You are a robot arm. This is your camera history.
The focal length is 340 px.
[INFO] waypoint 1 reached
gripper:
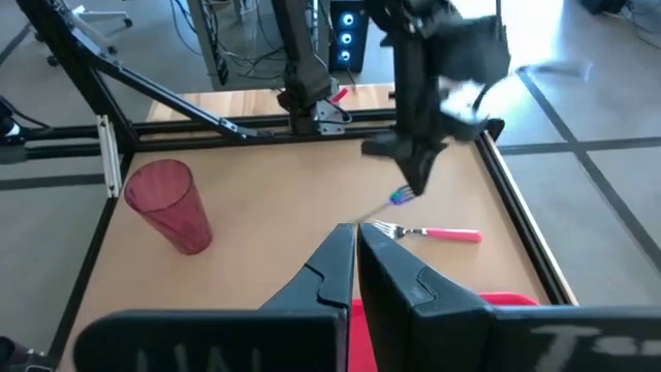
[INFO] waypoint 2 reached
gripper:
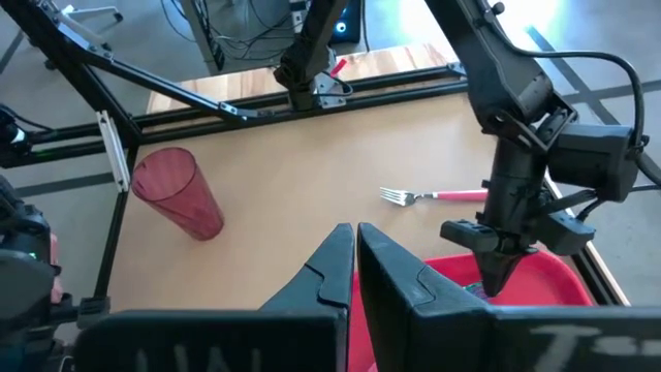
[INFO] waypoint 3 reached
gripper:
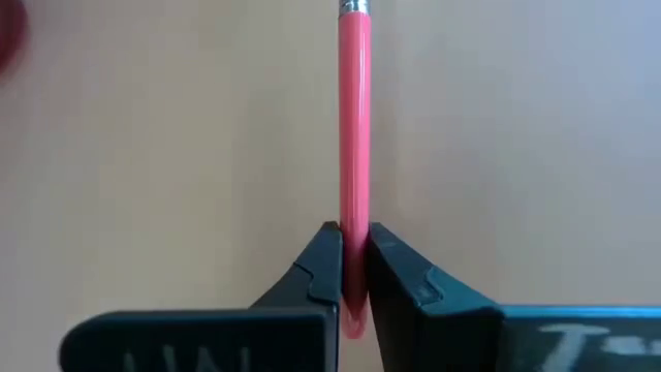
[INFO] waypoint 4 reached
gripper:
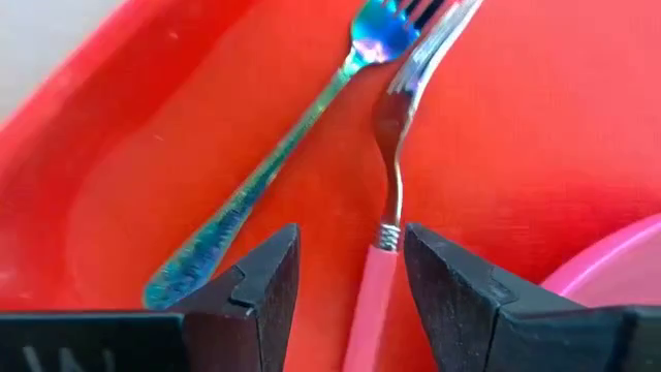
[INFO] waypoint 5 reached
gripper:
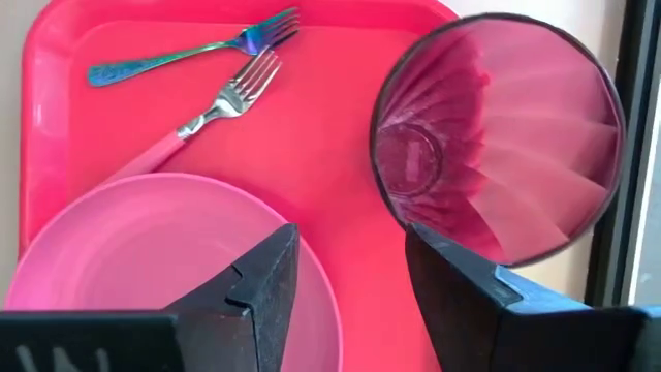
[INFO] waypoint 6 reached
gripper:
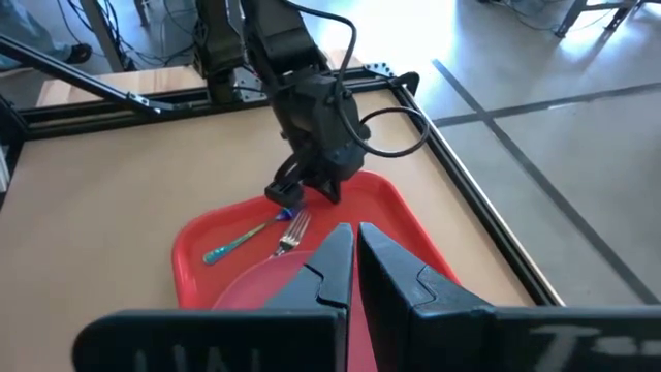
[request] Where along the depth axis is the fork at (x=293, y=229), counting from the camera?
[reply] 0.52 meters
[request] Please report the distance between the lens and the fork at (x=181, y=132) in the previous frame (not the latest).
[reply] 0.27 meters
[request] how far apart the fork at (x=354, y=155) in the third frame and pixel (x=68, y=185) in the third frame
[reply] 0.16 meters
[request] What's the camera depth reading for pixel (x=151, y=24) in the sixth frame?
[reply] 2.43 meters
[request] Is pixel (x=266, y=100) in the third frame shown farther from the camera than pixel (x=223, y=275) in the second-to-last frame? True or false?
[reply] true
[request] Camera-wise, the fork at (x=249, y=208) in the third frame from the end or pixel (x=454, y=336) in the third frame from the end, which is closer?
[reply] pixel (x=454, y=336) in the third frame from the end
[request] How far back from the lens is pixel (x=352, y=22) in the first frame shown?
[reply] 2.02 meters
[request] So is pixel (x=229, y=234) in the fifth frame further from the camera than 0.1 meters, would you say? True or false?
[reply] true
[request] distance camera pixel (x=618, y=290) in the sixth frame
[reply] 1.46 meters
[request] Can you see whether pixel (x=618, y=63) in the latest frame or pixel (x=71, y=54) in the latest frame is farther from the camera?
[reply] pixel (x=618, y=63) in the latest frame
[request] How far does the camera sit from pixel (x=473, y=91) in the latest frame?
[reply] 2.32 meters
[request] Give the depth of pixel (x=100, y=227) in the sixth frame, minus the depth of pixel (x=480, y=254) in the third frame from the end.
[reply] 0.37 meters
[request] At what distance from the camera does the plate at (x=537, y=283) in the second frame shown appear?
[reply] 0.48 meters
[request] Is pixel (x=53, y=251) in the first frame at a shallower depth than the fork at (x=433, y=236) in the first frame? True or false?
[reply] false
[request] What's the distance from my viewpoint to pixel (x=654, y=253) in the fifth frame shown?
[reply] 0.27 meters
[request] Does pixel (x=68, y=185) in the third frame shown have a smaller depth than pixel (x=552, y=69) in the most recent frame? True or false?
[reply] true
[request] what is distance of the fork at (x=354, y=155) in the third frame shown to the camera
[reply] 0.09 meters
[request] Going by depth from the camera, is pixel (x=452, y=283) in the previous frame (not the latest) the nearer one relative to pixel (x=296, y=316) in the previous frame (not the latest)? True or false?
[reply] true
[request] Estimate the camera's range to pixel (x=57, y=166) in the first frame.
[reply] 1.87 meters
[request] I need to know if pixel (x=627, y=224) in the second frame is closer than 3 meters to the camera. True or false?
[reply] true
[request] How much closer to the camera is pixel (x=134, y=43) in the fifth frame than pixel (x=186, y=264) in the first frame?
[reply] 0.28 meters
